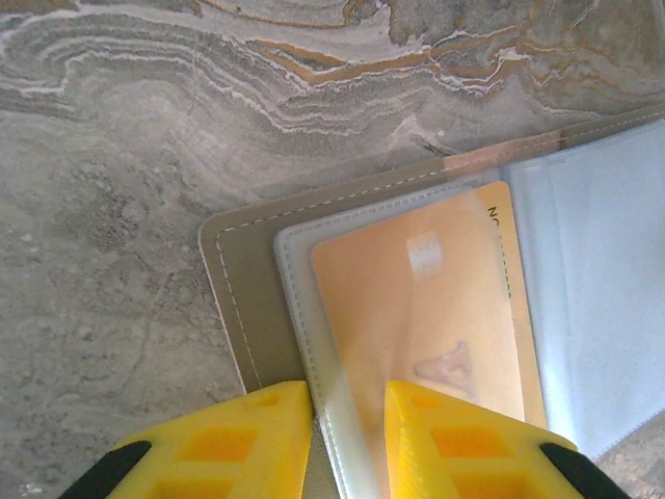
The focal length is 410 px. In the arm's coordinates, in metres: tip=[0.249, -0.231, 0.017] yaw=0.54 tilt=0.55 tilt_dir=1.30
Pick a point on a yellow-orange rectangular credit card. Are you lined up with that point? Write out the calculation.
Yellow-orange rectangular credit card: pixel (416, 322)
Spot straight below the gripper: (341, 402)
Error right in the image ≈ 0.020 m
Error up in the image ≈ 0.016 m
Image right, in the arm's axes = (cos(yaw), sin(yaw)) = (cos(0.54), sin(0.54)) = (0.858, 0.514)
Image up, in the arm's axes = (-sin(yaw), cos(yaw)) = (-0.514, 0.858)
Move = error right × image right + error up × image up = 0.020 × (0.858, 0.514) + 0.016 × (-0.514, 0.858) = (0.009, 0.024) m
New position = tip + move = (0.249, -0.231) + (0.009, 0.024) = (0.258, -0.207) m
Length of the move = √(0.009² + 0.024²) = 0.026 m
Lined up (within 0.02 m)? 0.026 ≥ 0.02, so no
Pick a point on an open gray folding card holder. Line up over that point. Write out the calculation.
Open gray folding card holder: pixel (244, 301)
Spot straight below the gripper: (341, 402)
Error right in the image ≈ -0.021 m
Error up in the image ≈ 0.024 m
Image right, in the arm's axes = (cos(yaw), sin(yaw)) = (cos(0.54), sin(0.54)) = (0.858, 0.514)
Image up, in the arm's axes = (-sin(yaw), cos(yaw)) = (-0.514, 0.858)
Move = error right × image right + error up × image up = -0.021 × (0.858, 0.514) + 0.024 × (-0.514, 0.858) = (-0.030, 0.010) m
New position = tip + move = (0.249, -0.231) + (-0.030, 0.010) = (0.219, -0.221) m
Length of the move = √((-0.030)² + 0.010²) = 0.032 m
Already lined up (within 0.02 m)? 0.032 ≥ 0.02, so no
